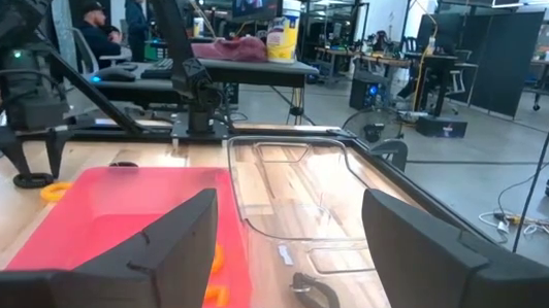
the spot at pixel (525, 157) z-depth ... 3.581 meters
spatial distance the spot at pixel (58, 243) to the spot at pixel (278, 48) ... 0.963 meters
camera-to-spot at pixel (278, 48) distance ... 1.143 meters
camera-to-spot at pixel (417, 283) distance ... 0.078 meters
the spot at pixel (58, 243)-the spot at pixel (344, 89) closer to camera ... The spot at pixel (58, 243)
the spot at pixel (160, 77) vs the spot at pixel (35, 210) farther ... The spot at pixel (160, 77)
